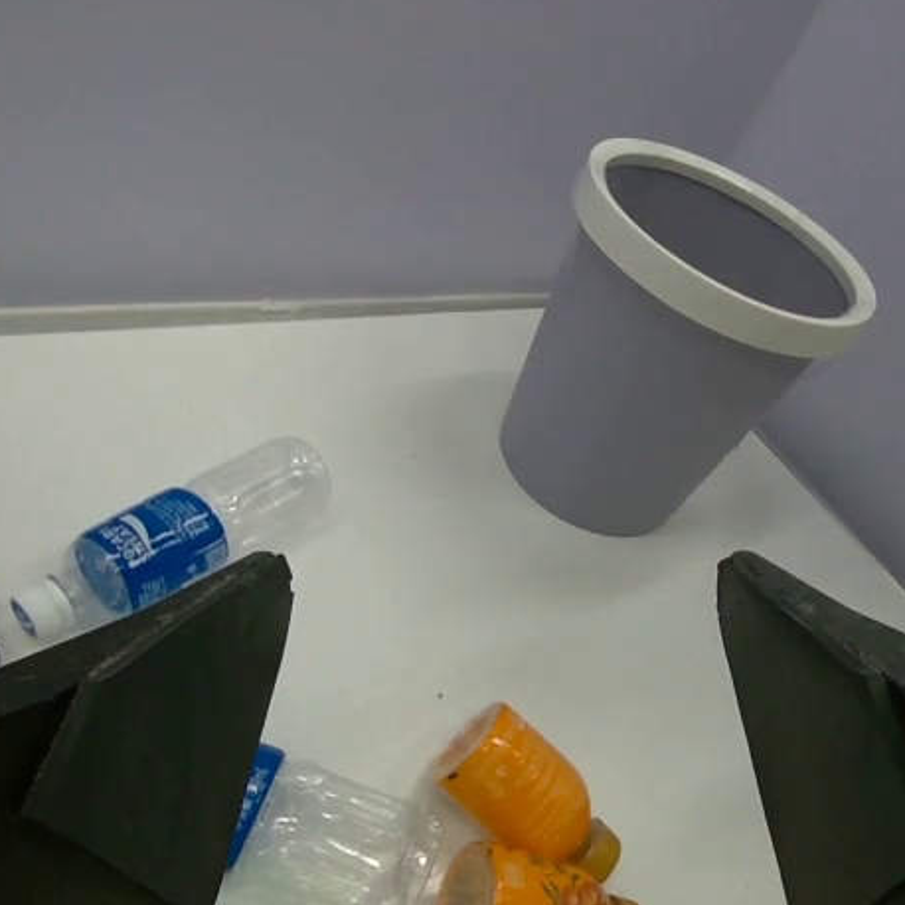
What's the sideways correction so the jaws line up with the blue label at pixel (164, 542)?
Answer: 216 millimeters left
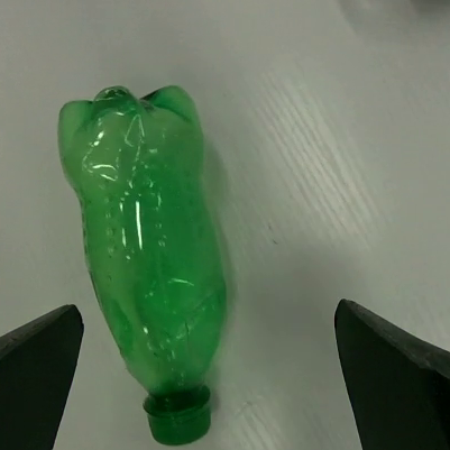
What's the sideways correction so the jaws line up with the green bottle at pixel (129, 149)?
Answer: 32 millimeters left
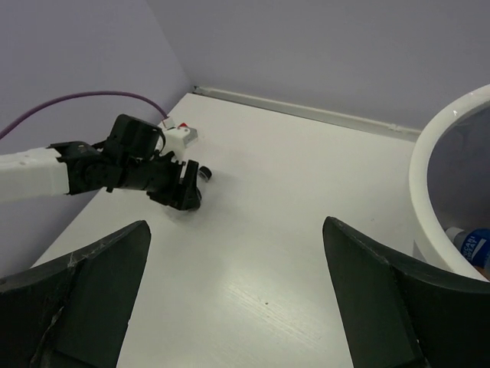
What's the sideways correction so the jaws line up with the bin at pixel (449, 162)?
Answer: 218 millimeters right
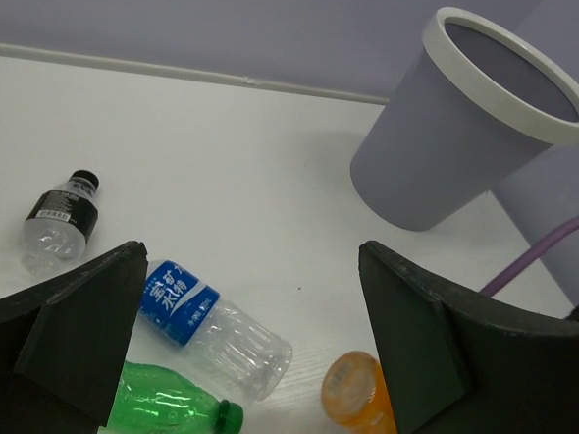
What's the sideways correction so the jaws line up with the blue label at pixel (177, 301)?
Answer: 81 millimeters left
